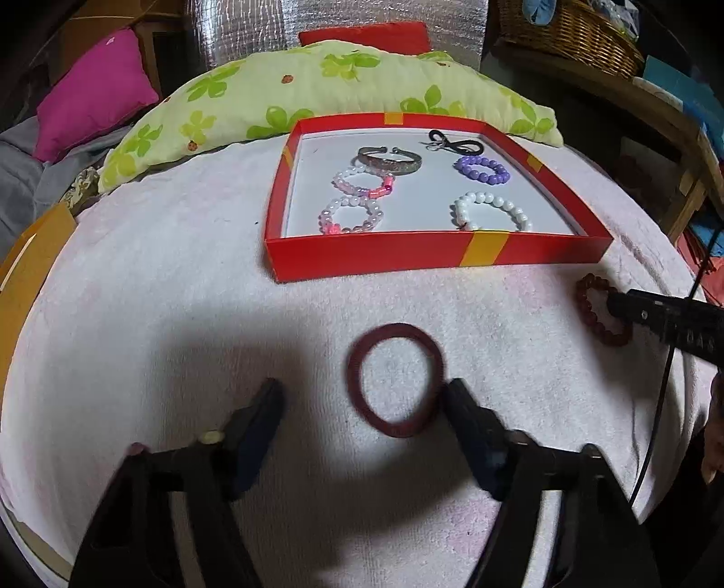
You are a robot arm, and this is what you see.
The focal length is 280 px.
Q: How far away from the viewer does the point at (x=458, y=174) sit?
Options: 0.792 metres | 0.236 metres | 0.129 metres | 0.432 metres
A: 0.236 metres
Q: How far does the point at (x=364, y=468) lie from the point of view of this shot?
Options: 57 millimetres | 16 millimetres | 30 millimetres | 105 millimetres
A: 105 millimetres
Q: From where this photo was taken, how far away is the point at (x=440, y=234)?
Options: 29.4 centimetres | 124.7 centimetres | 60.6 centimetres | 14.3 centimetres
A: 14.3 centimetres
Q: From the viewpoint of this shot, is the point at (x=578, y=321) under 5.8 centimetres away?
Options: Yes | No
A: No
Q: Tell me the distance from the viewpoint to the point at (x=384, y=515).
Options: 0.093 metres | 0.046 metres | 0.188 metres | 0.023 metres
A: 0.093 metres
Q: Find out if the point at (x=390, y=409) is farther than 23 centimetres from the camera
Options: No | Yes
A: No
